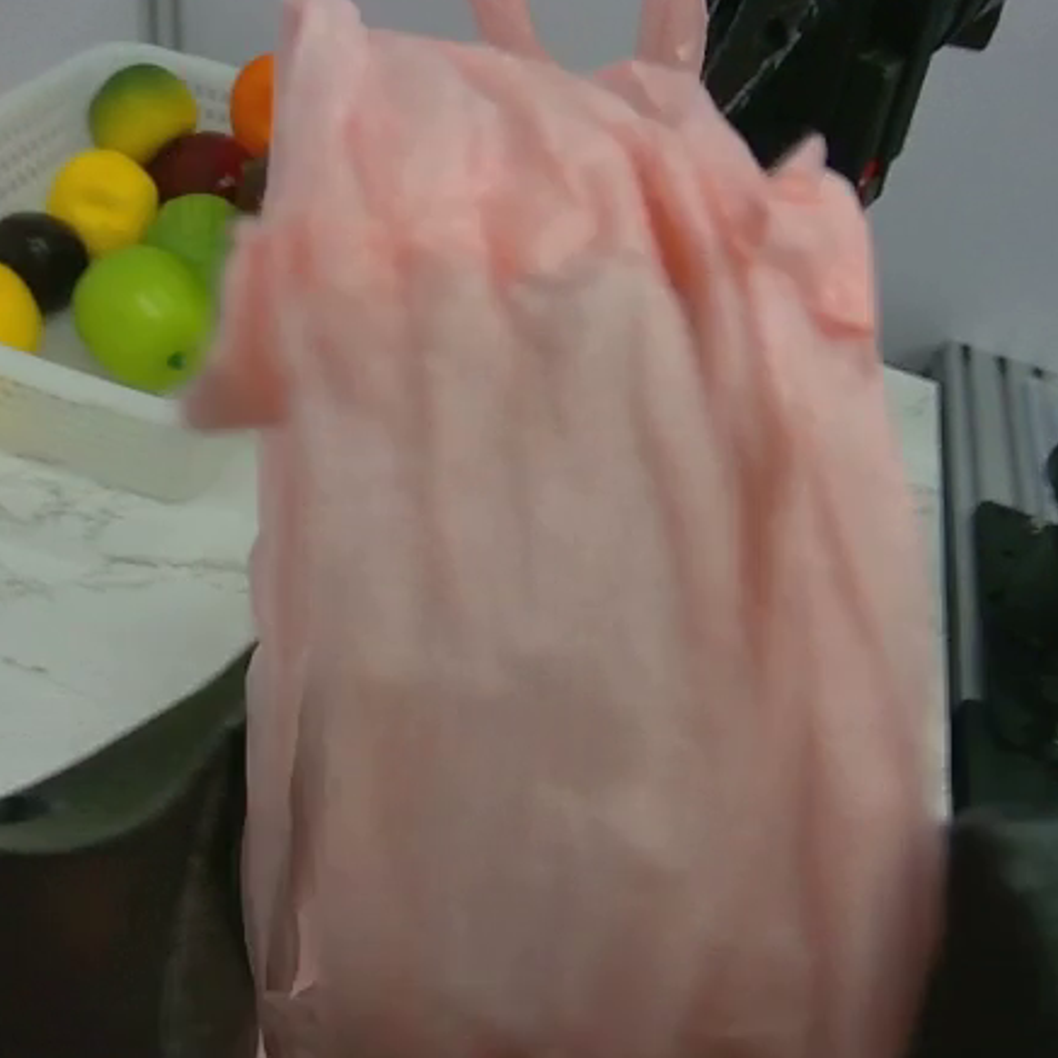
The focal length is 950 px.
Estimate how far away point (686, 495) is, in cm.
7.6
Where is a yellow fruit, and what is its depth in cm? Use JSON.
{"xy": [105, 197], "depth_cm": 61.0}
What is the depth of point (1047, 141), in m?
0.674
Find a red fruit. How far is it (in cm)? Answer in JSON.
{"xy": [194, 165], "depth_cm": 63.6}
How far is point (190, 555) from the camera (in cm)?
50.5
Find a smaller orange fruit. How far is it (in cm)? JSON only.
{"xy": [255, 83], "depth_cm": 60.9}
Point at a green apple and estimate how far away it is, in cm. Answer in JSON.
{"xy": [141, 306], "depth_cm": 52.6}
